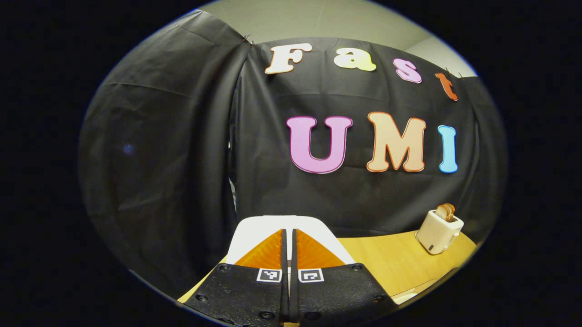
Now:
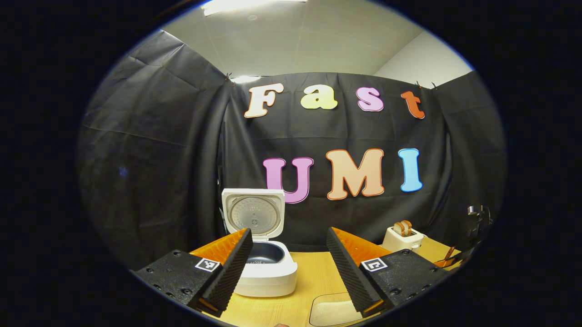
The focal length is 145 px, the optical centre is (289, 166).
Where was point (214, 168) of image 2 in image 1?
[225, 127]
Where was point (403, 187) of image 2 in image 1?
[441, 166]
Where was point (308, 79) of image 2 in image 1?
[339, 42]
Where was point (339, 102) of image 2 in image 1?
[378, 66]
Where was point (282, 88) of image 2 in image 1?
[310, 47]
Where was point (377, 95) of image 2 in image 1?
[414, 69]
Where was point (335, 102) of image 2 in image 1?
[374, 65]
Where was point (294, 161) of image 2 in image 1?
[328, 121]
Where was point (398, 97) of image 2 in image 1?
[433, 75]
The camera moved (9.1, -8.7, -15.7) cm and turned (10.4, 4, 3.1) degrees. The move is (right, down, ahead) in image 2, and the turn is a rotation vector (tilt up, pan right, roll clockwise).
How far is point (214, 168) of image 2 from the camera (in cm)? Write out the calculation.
In image 1: (225, 127)
Lens distortion: too large to triangulate
Estimated depth ≈ 78.5 cm
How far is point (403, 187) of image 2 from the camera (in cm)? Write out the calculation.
In image 1: (441, 166)
Lens distortion: too large to triangulate
Estimated depth ≈ 62.9 cm
